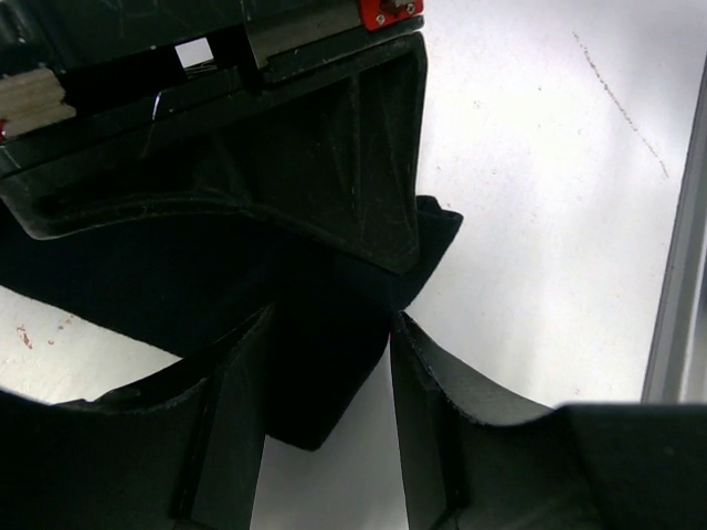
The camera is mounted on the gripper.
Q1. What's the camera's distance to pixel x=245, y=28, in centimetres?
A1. approximately 8.2 cm

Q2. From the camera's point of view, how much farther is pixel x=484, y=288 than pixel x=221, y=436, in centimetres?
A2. approximately 10.1 cm

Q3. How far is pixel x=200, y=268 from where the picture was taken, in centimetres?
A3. approximately 15.5 cm

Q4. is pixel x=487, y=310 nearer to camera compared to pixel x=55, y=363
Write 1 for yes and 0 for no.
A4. 0

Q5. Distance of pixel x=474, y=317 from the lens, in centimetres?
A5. approximately 18.1 cm

